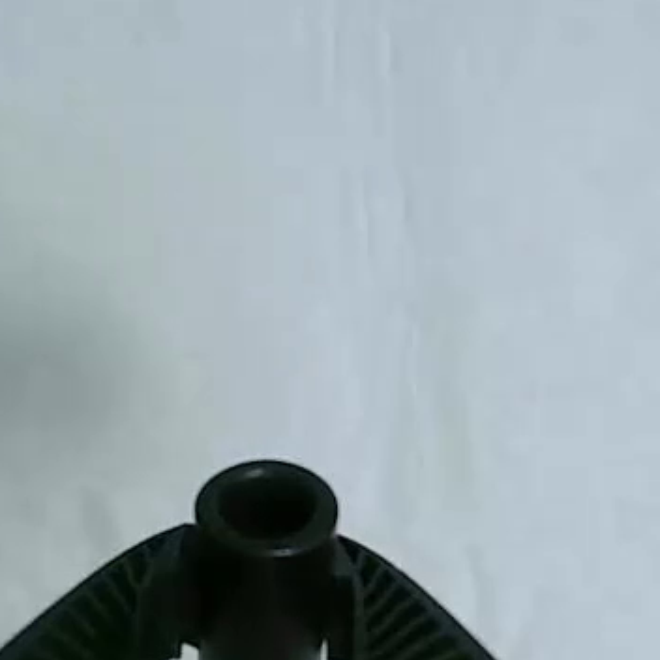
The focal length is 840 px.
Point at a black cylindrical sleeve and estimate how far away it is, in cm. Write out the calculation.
Position in the image: (265, 644)
Opposite edges: (195, 593), (351, 593)
Size in the image = 351 - 195 = 156 px
Actual size ≈ 2.3 cm
Depth = focal length × actual size / size in the image = 840 × 2.3 / 156 = 12.4 cm
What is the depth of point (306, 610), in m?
0.124
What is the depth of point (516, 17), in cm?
19.5
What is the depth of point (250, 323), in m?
0.204
